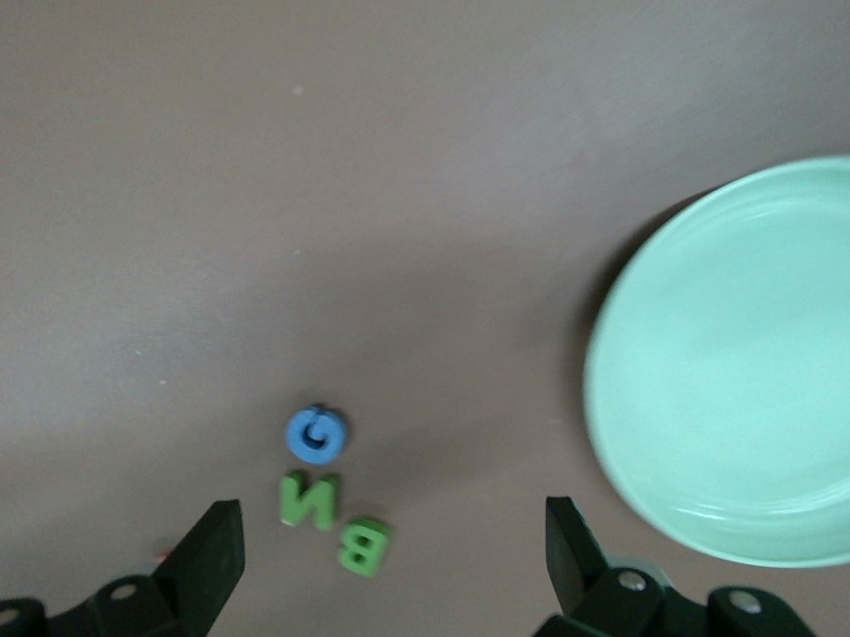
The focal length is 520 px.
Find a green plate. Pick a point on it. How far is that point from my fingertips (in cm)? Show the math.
Where the fingertips would meet: at (394, 507), depth: about 16.4 cm
Green plate: at (719, 368), depth: about 26.0 cm
Ahead = object depth - fingertip depth = 26.0 - 16.4 = 9.6 cm
Right of the fingertips: about 15.9 cm
Down from the fingertips: about -3.5 cm
Straight-line distance = sqrt(ahead^2 + right^2 + down^2) = sqrt(9.6^2 + 15.9^2 + (-3.5)^2) = 18.9 cm
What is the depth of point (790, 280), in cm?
24.9
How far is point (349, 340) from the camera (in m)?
0.279
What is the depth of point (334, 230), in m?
0.268
